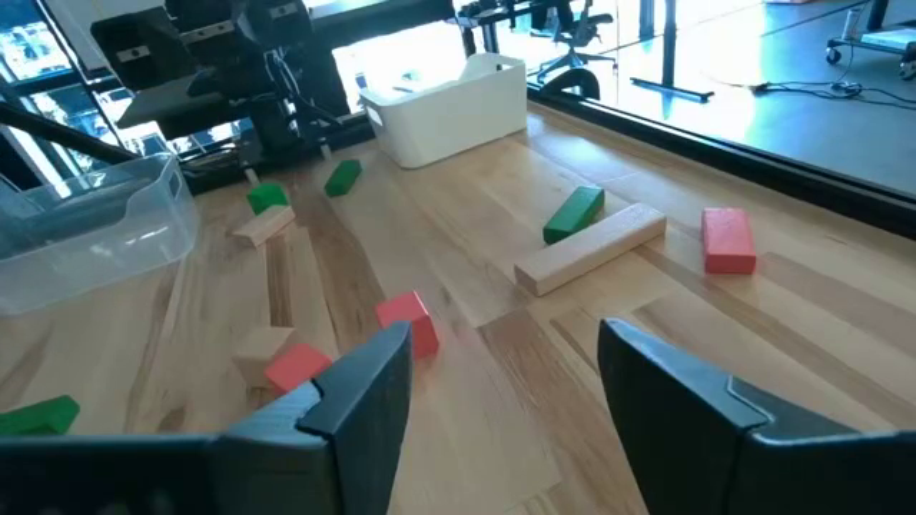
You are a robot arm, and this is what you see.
range to the green bar @ [574, 212] = 38.1 centimetres.
the long tan bar @ [590, 246]_width = 3.1 centimetres.
